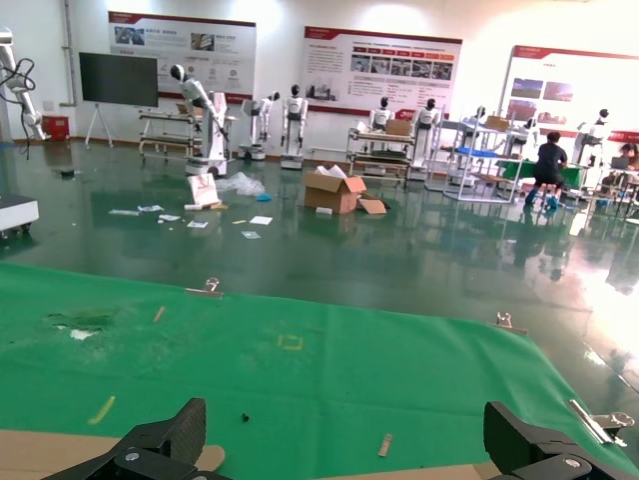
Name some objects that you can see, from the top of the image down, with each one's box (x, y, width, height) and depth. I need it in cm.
wall poster board: [109, 11, 148, 92]; 665.8 cm
wall poster board: [301, 27, 161, 91]; 633.0 cm
wall poster board: [501, 46, 138, 96]; 554.5 cm
black display screen: [79, 52, 79, 55]; 689.4 cm
humanoid robot: [171, 65, 58, 112]; 558.4 cm
humanoid robot: [281, 84, 28, 86]; 636.3 cm
humanoid robot: [240, 91, 41, 70]; 676.1 cm
humanoid robot: [411, 98, 29, 69]; 605.7 cm
humanoid robot: [571, 109, 40, 57]; 503.8 cm
red box: [42, 115, 28, 26]; 698.5 cm
cardboard box: [486, 116, 24, 15]; 538.9 cm
cardboard box: [385, 119, 26, 17]; 597.9 cm
green cloth: [498, 161, 83, 27]; 471.2 cm
cardboard box: [303, 172, 62, 42]; 418.0 cm
clear plastic bag: [216, 172, 49, 24]; 521.0 cm
white paper sheet: [250, 216, 23, 9]; 404.2 cm
green cloth: [0, 264, 637, 216]; 52.9 cm
cardboard box: [0, 430, 224, 50]; 39.1 cm

